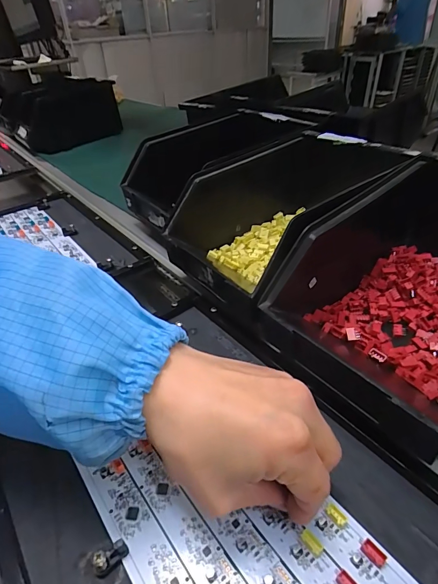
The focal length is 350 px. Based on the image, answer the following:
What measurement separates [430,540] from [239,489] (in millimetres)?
125

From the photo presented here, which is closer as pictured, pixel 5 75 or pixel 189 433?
pixel 189 433

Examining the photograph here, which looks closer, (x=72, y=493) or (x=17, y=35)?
(x=72, y=493)

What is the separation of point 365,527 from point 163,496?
0.414 feet

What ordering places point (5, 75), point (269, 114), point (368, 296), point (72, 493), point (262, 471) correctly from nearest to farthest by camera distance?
point (262, 471), point (72, 493), point (368, 296), point (269, 114), point (5, 75)

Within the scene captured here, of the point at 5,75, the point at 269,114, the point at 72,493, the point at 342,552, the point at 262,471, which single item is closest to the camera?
the point at 262,471

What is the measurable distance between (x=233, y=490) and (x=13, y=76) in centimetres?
138.9

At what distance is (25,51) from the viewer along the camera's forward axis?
1269mm

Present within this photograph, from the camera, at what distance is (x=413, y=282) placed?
333mm

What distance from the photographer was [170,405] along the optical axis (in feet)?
0.56

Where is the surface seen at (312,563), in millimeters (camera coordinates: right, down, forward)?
(53, 153, 199)

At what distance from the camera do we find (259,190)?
0.45 meters

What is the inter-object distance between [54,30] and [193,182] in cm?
105.2

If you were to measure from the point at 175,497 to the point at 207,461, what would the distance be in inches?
3.49

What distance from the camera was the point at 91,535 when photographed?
0.711ft

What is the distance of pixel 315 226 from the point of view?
0.27 metres

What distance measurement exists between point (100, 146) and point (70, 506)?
88.4 cm

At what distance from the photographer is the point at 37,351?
0.543 feet

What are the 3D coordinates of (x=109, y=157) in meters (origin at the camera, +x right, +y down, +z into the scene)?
(-0.276, -0.340, 0.891)

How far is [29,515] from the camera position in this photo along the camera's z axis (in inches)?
8.93

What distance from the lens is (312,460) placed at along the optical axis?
6.35 inches

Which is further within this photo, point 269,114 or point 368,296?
point 269,114

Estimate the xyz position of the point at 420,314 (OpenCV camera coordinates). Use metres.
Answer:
(0.185, 0.020, 0.323)
